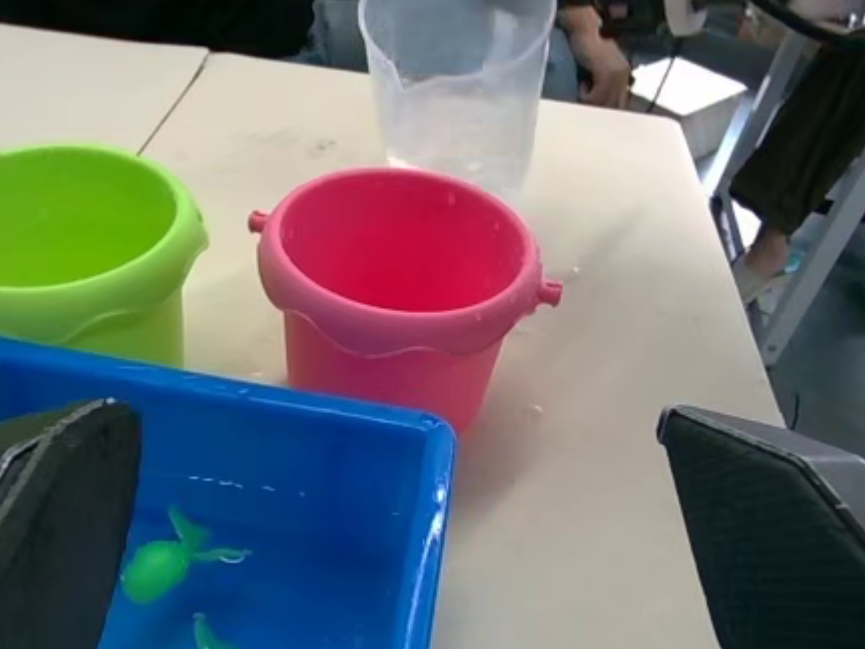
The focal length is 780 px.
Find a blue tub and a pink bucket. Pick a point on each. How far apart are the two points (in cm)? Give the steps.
Blue tub: at (331, 485), depth ≈ 26.5 cm
Pink bucket: at (401, 275), depth ≈ 37.4 cm
Gap across the image ≈ 9.0 cm
Depth gap = 37.4 − 26.5 = 10.9 cm
Straight-line distance = √(gap across the image² + depth gap²) = √(9.0² + 10.9²) = 14.1 cm
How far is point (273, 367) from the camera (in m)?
0.390
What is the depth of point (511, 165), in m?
0.444
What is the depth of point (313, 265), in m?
0.349
